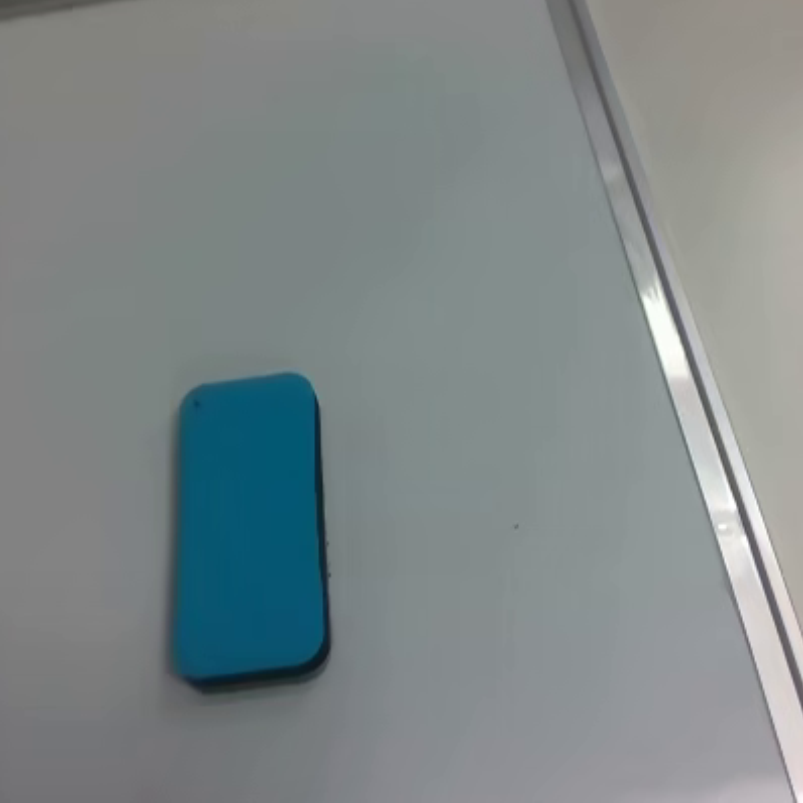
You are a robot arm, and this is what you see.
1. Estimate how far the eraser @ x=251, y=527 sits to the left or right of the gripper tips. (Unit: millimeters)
left: 51 mm
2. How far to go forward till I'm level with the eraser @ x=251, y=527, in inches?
about 10.1 in
